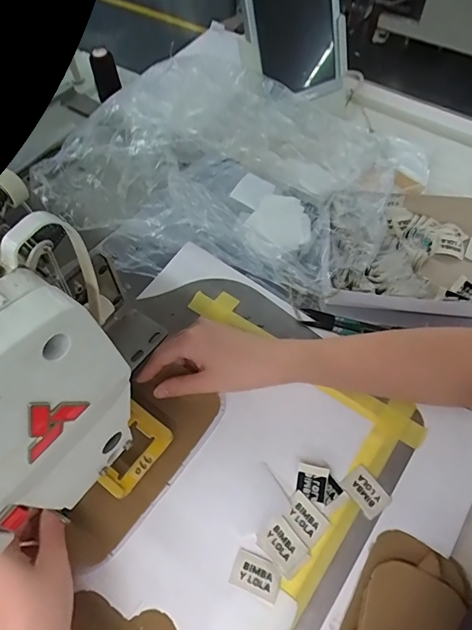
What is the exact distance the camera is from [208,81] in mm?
548

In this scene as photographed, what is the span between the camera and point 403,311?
48.1 centimetres

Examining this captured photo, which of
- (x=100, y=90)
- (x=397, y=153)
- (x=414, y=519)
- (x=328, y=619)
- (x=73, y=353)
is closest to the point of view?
(x=73, y=353)

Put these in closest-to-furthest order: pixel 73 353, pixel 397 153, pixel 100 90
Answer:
pixel 73 353 < pixel 397 153 < pixel 100 90

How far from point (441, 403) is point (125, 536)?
1.004 ft

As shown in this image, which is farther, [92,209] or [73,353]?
[92,209]

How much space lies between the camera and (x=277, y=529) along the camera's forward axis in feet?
1.200

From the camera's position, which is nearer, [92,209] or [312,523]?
[312,523]

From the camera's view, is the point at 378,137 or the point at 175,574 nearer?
the point at 175,574

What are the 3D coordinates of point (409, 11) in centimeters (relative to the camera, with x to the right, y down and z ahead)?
(80.9, -141.5, 201.8)

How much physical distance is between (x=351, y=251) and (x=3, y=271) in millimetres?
377

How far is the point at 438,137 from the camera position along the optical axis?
697 millimetres

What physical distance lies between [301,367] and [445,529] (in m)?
0.187

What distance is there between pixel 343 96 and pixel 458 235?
11.66 inches

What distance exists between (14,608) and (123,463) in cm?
13.6

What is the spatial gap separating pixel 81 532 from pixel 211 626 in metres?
0.129

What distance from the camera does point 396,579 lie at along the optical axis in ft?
1.111

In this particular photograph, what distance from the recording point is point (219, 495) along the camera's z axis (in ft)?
1.256

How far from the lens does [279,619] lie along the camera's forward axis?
33.6 centimetres

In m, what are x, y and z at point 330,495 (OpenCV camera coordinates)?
(0.084, 0.161, 0.384)

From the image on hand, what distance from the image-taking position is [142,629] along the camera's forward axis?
33.4cm

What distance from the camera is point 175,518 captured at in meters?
0.370

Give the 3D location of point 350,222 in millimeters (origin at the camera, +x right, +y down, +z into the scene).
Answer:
(133, -107, 504)
